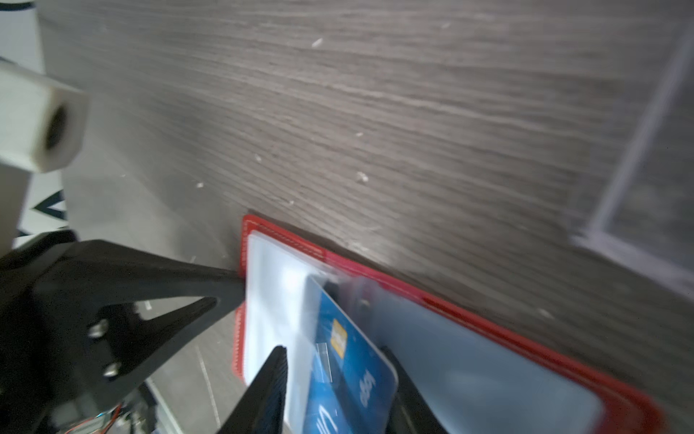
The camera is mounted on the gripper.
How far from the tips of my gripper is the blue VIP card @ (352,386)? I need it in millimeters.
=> roughly 18mm
